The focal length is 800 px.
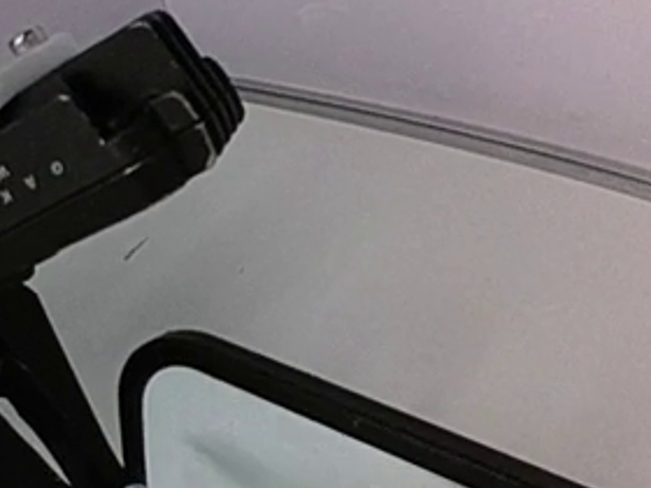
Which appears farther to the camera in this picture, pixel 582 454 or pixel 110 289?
pixel 110 289

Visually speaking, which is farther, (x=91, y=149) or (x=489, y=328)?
(x=489, y=328)

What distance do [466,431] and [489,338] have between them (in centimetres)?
6.3

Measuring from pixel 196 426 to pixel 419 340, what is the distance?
0.991ft

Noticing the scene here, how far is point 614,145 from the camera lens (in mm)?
556

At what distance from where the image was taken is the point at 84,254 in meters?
0.53

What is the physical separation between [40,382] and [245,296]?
12.26 inches

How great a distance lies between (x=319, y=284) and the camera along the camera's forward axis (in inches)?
18.83

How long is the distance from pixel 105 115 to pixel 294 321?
35.2 centimetres

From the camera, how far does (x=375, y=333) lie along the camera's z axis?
0.44 meters

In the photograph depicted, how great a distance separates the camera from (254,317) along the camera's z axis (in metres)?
0.46

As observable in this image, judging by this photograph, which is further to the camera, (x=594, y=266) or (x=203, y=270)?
(x=203, y=270)

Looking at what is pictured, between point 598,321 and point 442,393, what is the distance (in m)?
0.10

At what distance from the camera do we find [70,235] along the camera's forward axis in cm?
11.5

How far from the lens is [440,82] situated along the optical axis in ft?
2.02

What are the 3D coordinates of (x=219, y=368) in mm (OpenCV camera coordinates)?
(-18, 21, 134)

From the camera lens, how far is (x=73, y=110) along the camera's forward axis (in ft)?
0.34

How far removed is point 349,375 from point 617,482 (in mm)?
149

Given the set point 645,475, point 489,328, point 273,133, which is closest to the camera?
point 645,475

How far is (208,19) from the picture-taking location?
0.71m

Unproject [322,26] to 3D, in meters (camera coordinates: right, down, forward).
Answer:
(0.001, -0.179, 0.649)

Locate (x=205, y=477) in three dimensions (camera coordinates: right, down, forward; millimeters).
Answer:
(-22, 44, 144)

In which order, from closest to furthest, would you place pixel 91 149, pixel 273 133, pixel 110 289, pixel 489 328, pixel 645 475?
pixel 91 149, pixel 645 475, pixel 489 328, pixel 110 289, pixel 273 133
